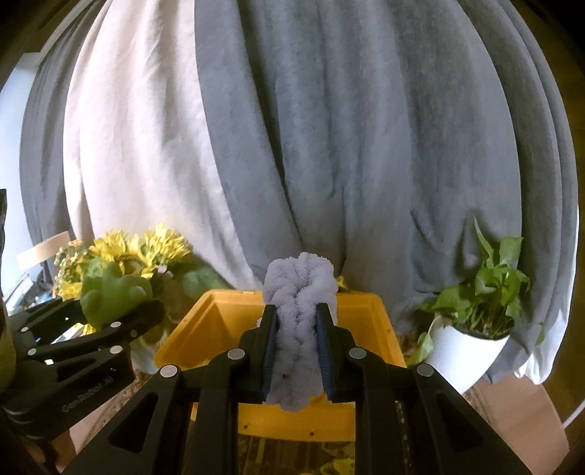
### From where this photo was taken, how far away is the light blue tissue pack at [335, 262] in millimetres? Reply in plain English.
I can't spot any light blue tissue pack.

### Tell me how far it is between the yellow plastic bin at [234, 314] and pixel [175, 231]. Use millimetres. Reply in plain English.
Somewhere around 189 mm.

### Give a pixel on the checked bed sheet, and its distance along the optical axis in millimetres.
This photo doesn't show any checked bed sheet.

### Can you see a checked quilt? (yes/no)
No

